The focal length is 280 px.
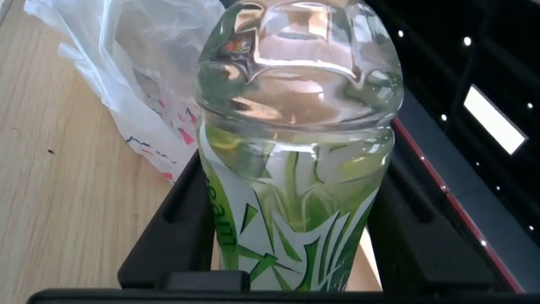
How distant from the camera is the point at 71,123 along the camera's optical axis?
0.258 metres

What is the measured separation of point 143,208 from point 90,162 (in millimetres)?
68

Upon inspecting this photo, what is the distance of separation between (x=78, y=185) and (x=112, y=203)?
0.111 feet

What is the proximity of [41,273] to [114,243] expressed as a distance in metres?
0.061

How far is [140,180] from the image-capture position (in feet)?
0.996

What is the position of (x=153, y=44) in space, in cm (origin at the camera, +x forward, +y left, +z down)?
(40.7, 17.1, -16.0)

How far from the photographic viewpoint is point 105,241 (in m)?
0.233

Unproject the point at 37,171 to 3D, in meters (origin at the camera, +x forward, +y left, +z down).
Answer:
(0.208, 0.175, 0.014)

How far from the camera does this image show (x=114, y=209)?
25.6cm

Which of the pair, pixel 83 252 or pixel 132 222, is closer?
pixel 83 252

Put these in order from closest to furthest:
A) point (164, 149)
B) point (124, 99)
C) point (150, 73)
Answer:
point (124, 99) < point (164, 149) < point (150, 73)

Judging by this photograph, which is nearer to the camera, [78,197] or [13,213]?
[13,213]

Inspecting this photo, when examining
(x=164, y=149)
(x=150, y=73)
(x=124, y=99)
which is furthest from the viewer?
(x=150, y=73)

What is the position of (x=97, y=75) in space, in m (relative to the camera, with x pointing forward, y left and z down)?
(0.170, 0.106, -0.048)

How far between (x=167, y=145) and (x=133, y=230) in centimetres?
10.4

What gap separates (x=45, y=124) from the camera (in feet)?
0.767

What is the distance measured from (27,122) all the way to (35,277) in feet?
0.399

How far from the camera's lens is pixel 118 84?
175 millimetres

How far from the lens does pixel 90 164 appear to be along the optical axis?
255 millimetres

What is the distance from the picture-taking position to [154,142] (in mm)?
213

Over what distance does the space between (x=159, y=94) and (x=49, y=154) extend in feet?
0.796

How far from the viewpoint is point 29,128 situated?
0.219 m

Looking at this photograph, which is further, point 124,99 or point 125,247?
point 125,247
